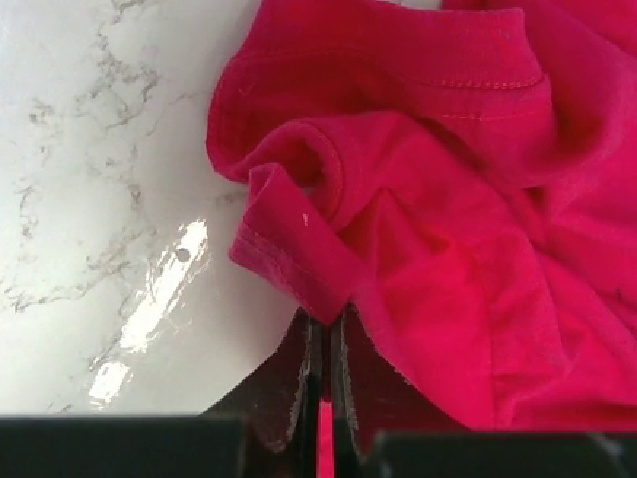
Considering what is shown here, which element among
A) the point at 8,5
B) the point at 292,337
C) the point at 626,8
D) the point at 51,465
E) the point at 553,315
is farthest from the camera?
the point at 553,315

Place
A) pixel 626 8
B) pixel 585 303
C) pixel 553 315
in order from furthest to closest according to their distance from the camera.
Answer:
pixel 585 303, pixel 553 315, pixel 626 8

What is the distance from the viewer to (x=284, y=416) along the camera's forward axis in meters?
0.078

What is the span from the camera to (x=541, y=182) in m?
0.160

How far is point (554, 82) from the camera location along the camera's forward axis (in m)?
0.162

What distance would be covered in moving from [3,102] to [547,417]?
258mm

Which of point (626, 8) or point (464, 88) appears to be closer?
point (464, 88)

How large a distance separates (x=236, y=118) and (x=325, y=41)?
0.115ft

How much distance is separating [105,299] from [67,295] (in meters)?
0.011

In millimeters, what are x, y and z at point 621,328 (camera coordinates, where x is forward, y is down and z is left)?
(258, 41, -140)

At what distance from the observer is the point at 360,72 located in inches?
6.47

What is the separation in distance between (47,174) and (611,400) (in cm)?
27.5

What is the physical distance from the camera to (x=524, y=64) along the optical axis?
144mm

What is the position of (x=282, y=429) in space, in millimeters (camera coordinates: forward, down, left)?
(71, 24, 5)

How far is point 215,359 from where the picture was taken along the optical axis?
20.9cm

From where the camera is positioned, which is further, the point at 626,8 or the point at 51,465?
the point at 626,8

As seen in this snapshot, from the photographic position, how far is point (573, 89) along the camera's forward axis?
15.9 centimetres

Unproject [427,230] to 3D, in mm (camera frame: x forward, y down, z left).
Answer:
(197, -3, -38)

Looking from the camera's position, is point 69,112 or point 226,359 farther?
point 226,359

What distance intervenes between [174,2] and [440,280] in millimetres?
124

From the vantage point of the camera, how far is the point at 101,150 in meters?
0.169

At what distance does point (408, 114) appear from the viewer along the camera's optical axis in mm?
170

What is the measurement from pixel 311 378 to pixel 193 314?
0.367 ft
